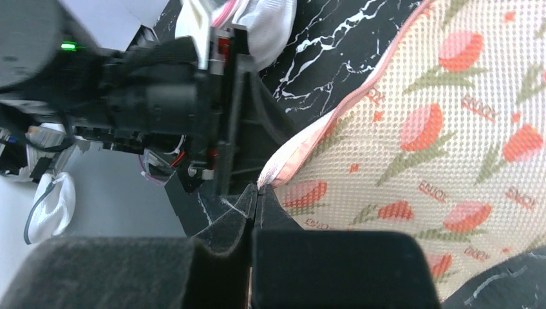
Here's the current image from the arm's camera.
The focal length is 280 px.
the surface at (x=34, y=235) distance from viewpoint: 23.4 in
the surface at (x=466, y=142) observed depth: 5.6 in
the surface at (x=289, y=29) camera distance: 13.2 in
